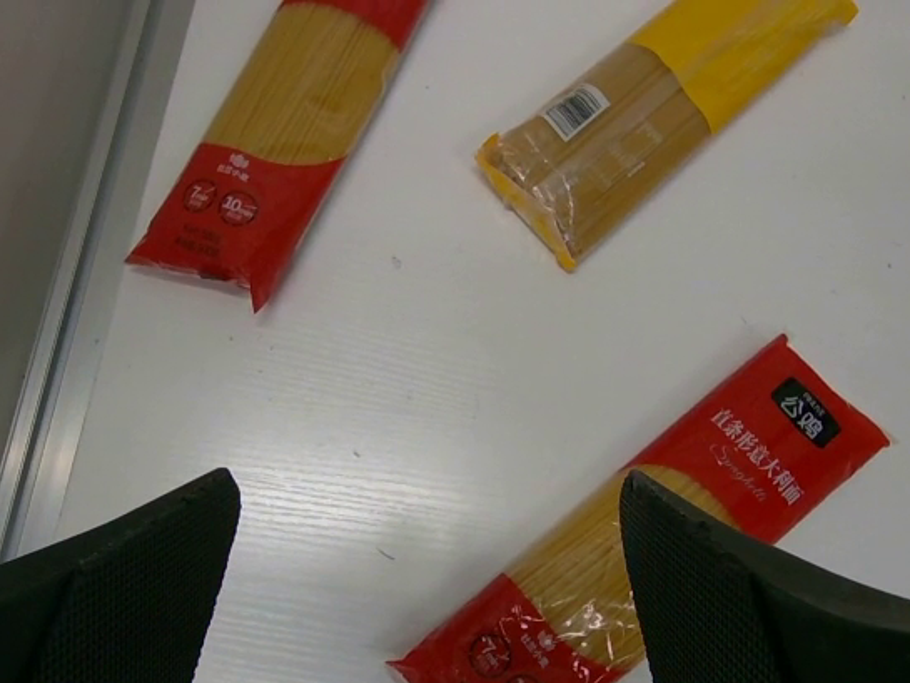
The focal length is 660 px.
Measure how far the red pack near column 541, row 643 is from the gripper's fingertips. Tell me briefly.
The red pack near column 541, row 643 lies roughly 20.8 cm from the fingertips.
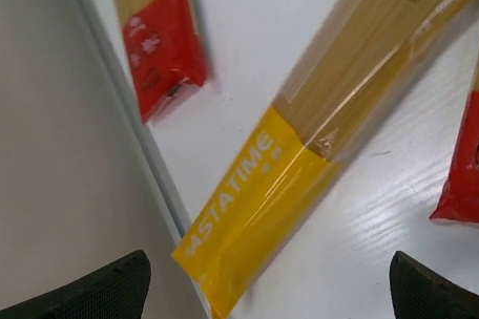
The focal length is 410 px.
Measure how far the yellow pasta bag near column 399, row 3 is from the gripper's fingertips. Tell me briefly.
The yellow pasta bag near column 399, row 3 lies roughly 17.2 cm from the fingertips.
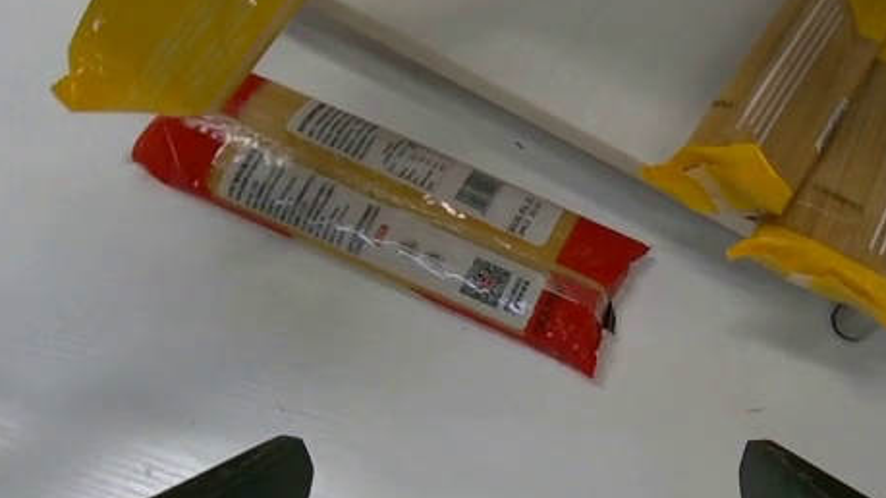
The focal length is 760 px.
Measure how far the yellow pack near column 190, row 6 is from the gripper's fingertips. Tell me briefly.
The yellow pack near column 190, row 6 lies roughly 26.5 cm from the fingertips.
